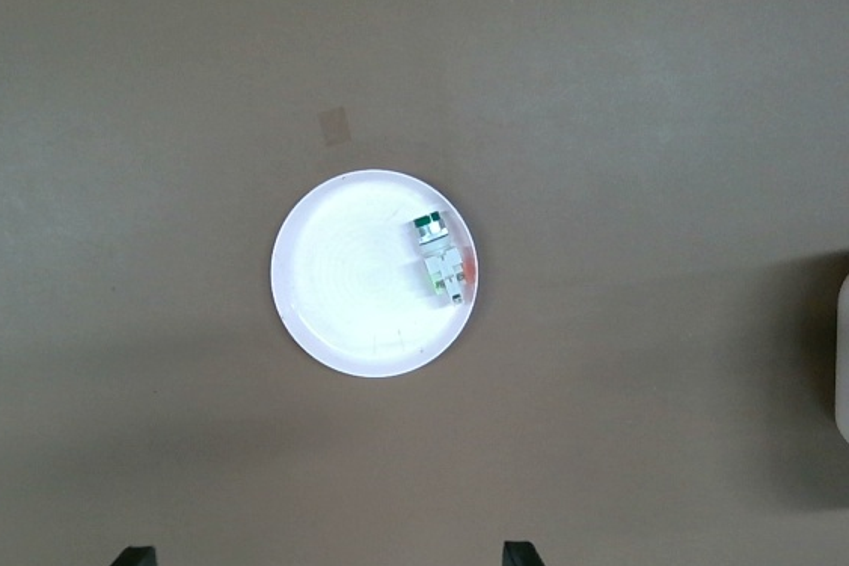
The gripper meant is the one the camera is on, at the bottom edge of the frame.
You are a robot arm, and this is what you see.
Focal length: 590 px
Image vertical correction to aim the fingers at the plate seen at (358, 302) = Up
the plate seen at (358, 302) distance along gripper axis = 39 centimeters
